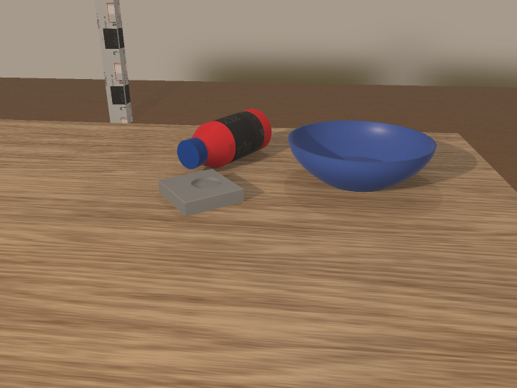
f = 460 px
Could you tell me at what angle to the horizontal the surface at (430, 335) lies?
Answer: 0°
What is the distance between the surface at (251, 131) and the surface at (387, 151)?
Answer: 14.9 centimetres
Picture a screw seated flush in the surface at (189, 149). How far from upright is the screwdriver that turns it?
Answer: 90°
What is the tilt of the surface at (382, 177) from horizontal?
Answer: 55°
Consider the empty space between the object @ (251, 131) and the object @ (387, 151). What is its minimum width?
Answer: 4.7 centimetres
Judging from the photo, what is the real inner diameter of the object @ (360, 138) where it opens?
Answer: 13.8 centimetres
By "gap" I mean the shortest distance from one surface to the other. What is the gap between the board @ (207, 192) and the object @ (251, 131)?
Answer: 0.9 centimetres
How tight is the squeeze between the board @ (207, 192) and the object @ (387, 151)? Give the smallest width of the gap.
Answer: 6.2 centimetres
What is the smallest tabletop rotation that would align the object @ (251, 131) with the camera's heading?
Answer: 35°
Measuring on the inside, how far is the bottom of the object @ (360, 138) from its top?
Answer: 3.4 centimetres
